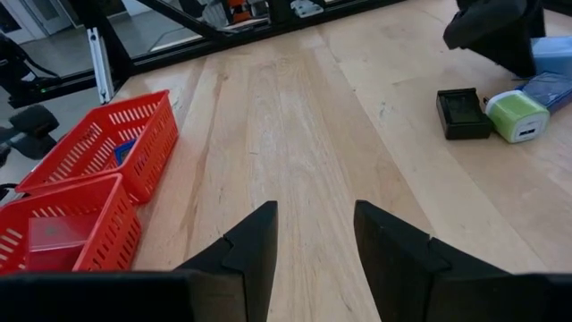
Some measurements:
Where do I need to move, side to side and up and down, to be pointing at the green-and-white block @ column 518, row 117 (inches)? Right 6.8 in, up 0.4 in
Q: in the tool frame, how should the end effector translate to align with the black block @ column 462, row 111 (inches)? Right 6.0 in, up 0.2 in
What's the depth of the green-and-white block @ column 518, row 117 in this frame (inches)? 8.9 in
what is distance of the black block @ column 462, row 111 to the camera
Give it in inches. 10.6 in
